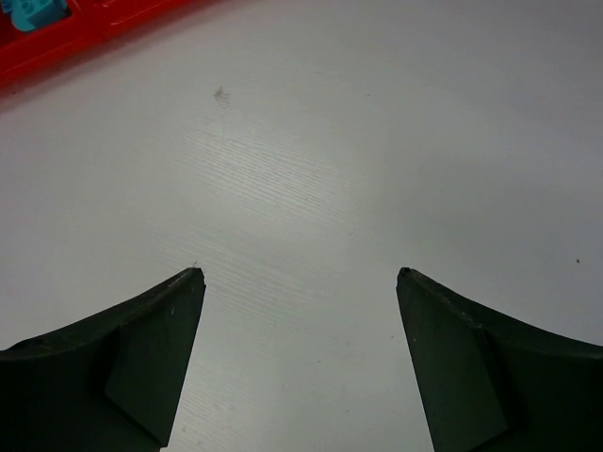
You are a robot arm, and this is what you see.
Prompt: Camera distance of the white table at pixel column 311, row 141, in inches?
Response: ~13 in

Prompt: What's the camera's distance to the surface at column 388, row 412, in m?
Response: ~0.29 m

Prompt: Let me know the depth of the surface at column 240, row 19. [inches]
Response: ~15 in

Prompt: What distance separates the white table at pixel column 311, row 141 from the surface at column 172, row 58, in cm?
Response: ~17 cm

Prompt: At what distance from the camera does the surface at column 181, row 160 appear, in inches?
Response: ~14 in

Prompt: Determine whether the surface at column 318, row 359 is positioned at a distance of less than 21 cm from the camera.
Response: No

